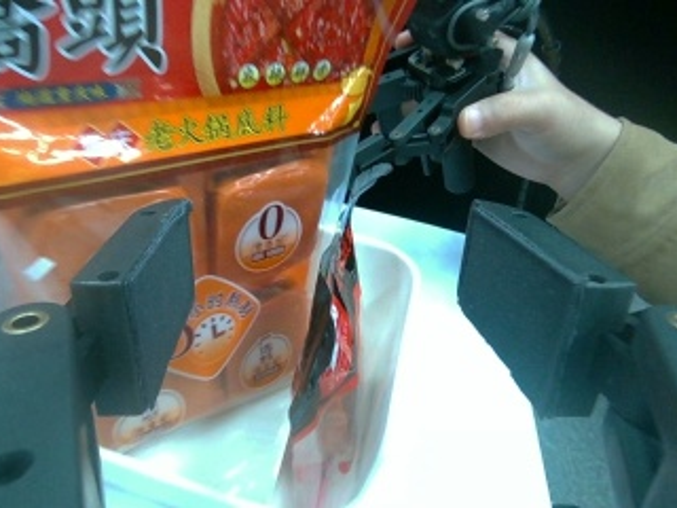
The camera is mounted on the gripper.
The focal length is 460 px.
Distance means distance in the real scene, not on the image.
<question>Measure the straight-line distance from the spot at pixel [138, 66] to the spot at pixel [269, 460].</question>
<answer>0.203 m</answer>
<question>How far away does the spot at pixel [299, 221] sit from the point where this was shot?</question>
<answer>0.217 m</answer>
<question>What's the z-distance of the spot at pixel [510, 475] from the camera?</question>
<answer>0.275 m</answer>
